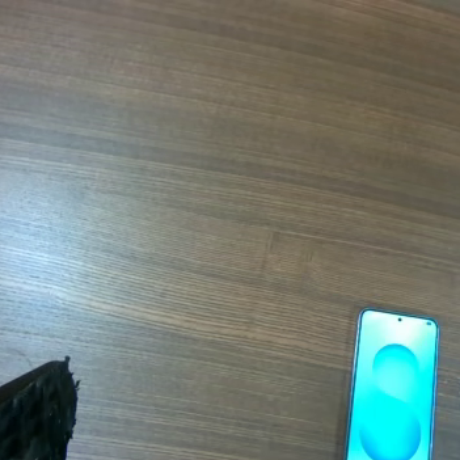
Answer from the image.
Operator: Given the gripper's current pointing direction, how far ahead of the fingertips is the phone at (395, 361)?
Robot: 203 mm.
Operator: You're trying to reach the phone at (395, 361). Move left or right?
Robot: Right.
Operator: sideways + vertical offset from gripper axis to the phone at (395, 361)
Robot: Right by 95 mm and down by 177 mm.
